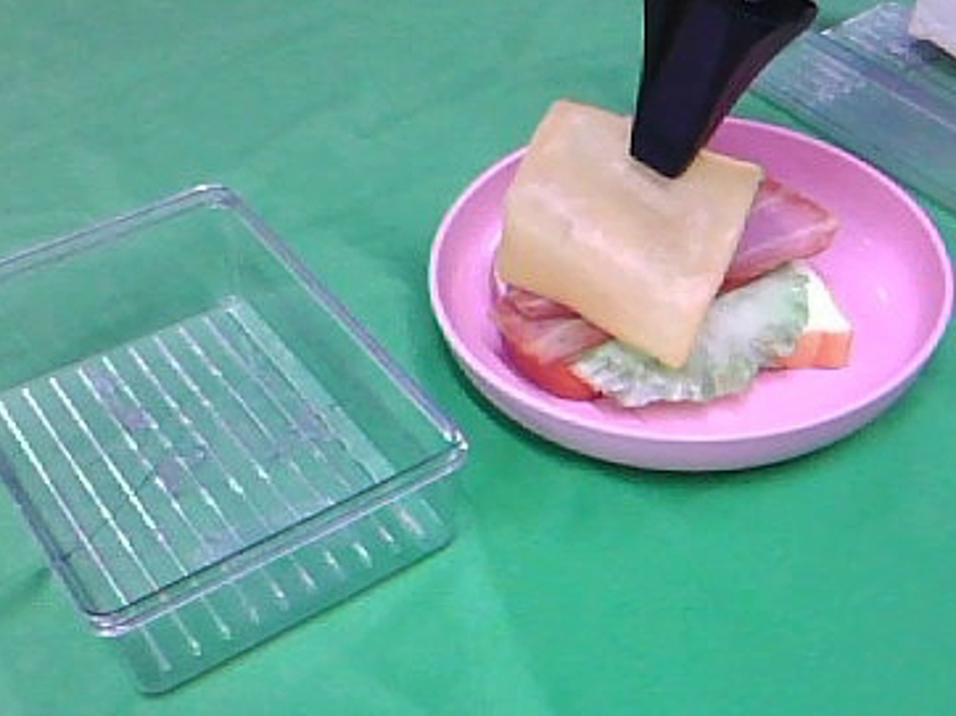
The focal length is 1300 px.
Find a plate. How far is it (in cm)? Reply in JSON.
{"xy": [883, 265], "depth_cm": 55.2}
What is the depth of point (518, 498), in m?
0.486
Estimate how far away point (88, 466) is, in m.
0.497
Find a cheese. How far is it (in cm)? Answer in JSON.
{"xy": [624, 241], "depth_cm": 47.7}
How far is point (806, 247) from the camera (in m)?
0.529
